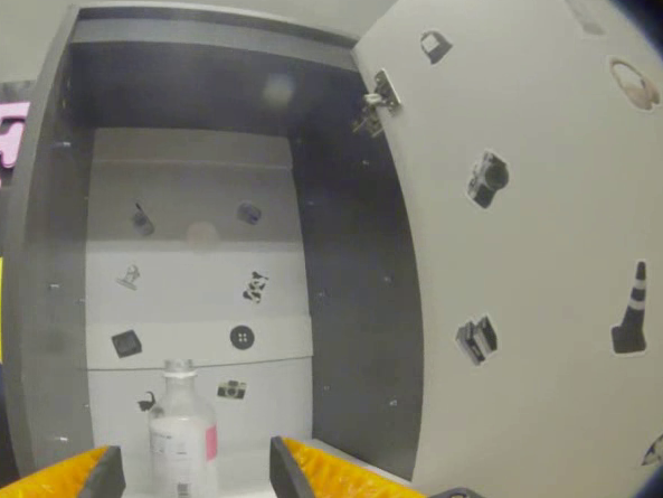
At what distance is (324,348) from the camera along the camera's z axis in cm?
59.8

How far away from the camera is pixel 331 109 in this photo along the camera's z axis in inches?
22.80

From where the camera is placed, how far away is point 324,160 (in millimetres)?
617

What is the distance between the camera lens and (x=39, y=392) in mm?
197

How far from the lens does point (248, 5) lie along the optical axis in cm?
193.7

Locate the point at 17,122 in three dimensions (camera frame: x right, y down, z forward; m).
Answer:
(-0.878, -0.467, 0.693)

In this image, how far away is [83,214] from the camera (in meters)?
0.46

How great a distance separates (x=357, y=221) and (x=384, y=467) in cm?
40.2

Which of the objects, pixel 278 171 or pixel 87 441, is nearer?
pixel 87 441

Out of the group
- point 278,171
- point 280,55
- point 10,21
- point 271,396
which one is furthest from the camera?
point 10,21

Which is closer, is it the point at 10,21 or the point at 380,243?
the point at 380,243

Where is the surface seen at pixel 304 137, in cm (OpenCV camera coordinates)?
(-4.1, -25.0, 68.3)

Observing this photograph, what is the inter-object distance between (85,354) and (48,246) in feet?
0.89

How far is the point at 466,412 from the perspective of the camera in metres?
0.32

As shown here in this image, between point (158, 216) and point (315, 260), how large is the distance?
297 millimetres

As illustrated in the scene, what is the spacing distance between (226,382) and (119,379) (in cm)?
18.2

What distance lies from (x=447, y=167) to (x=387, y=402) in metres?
0.33

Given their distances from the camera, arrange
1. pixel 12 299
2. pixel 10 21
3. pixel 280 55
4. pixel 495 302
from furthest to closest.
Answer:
pixel 10 21 > pixel 280 55 > pixel 495 302 > pixel 12 299

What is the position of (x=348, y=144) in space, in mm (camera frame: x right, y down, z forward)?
(35, -183, 547)

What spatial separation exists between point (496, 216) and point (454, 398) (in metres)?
0.20

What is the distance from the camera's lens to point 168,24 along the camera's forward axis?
36.2cm

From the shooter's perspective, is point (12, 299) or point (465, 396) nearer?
point (12, 299)

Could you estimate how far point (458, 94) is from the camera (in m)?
0.34
